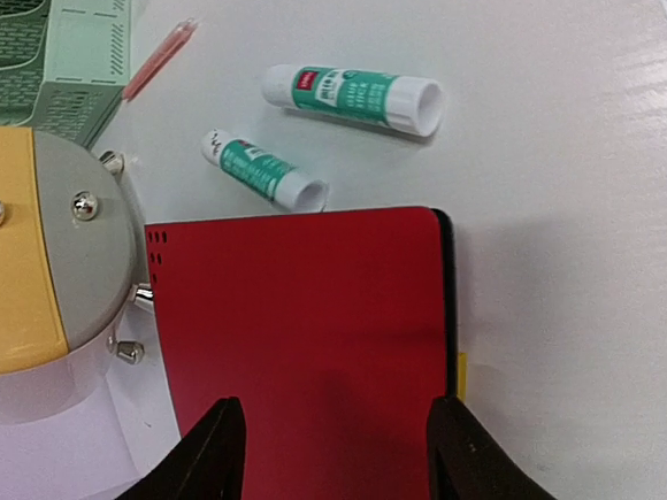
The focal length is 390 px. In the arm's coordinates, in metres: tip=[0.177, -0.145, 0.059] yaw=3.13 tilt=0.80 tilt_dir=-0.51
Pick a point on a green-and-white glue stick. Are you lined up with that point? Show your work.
Green-and-white glue stick: pixel (255, 167)
Spot straight below the gripper: (446, 345)
Offset right in the image ≈ -0.088 m
Offset up in the image ≈ 0.068 m
Image right, in the arm's axes = (cos(yaw), sin(yaw)) = (cos(3.13), sin(3.13)) = (-1.000, 0.012)
Image up, in the arm's axes = (-sin(yaw), cos(yaw)) = (-0.012, -1.000)
Move = offset right * image right + offset up * image up = -0.088 * (-1.000, 0.012) + 0.068 * (-0.012, -1.000) = (0.087, -0.069) m
Goal = tip + move = (0.177, -0.145) + (0.087, -0.069) = (0.264, -0.214) m
Distance to move = sqrt(0.087^2 + (-0.069)^2) = 0.111 m
Lined up (within 0.02 m)? 0.111 >= 0.02, so no
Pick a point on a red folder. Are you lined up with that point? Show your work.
Red folder: pixel (316, 318)
Spot straight below the gripper: (446, 345)
Offset right in the image ≈ -0.032 m
Offset up in the image ≈ 0.014 m
Image right, in the arm's axes = (cos(yaw), sin(yaw)) = (cos(3.13), sin(3.13)) = (-1.000, 0.012)
Image up, in the arm's axes = (-sin(yaw), cos(yaw)) = (-0.012, -1.000)
Move = offset right * image right + offset up * image up = -0.032 * (-1.000, 0.012) + 0.014 * (-0.012, -1.000) = (0.032, -0.014) m
Goal = tip + move = (0.177, -0.145) + (0.032, -0.014) = (0.209, -0.159) m
Distance to move = sqrt(0.032^2 + (-0.014)^2) = 0.035 m
Lined up (within 0.02 m)? 0.035 >= 0.02, so no
